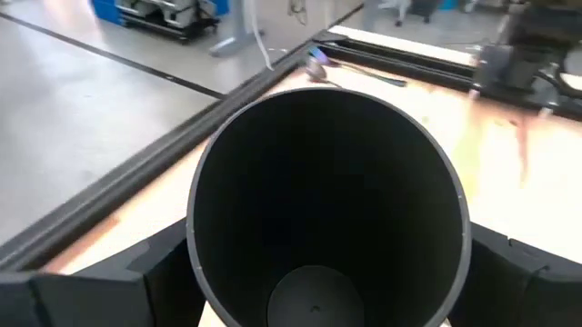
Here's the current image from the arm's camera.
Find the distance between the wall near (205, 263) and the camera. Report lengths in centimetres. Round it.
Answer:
7 centimetres or so.
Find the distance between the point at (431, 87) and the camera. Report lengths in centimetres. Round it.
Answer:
54 centimetres or so.
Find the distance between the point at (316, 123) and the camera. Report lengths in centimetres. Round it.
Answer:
11 centimetres or so.
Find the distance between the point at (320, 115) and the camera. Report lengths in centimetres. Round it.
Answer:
11 centimetres or so.
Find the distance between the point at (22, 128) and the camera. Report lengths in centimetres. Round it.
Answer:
174 centimetres or so.
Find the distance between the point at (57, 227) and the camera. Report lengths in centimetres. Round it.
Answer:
29 centimetres or so.
